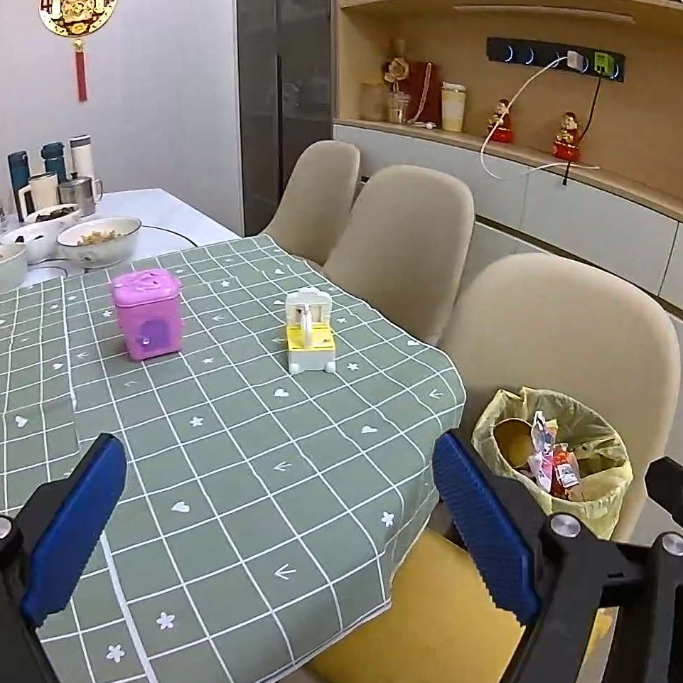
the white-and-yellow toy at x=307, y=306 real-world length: 9.8 centimetres.
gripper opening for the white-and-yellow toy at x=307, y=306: 5.4 centimetres.
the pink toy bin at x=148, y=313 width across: 7.8 centimetres.
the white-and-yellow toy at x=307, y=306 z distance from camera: 51.2 centimetres.
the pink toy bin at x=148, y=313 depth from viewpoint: 49.7 centimetres.
